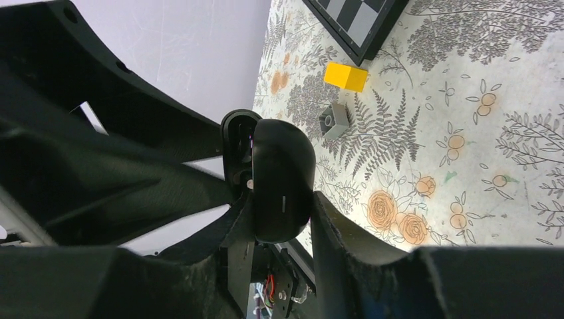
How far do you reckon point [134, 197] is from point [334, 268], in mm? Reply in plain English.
97 millimetres or so.
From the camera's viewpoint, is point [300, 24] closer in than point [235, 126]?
No
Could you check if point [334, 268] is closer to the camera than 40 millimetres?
No
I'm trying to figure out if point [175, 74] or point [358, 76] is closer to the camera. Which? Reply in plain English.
Point [358, 76] is the nearer one.
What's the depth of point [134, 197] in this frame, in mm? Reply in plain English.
That's 130 millimetres.
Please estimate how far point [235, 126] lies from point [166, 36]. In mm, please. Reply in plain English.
I get 593 millimetres.
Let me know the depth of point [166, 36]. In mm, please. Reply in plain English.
Its depth is about 618 millimetres.
